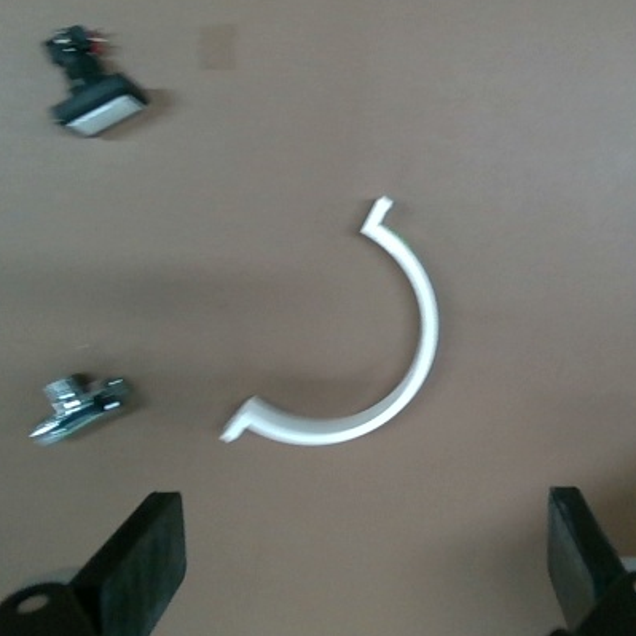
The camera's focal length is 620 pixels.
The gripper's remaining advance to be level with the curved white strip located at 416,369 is 26 centimetres.
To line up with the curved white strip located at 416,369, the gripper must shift right.
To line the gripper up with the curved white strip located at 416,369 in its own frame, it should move 2 centimetres to the right and 3 centimetres down.
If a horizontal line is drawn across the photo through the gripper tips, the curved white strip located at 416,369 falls above it.
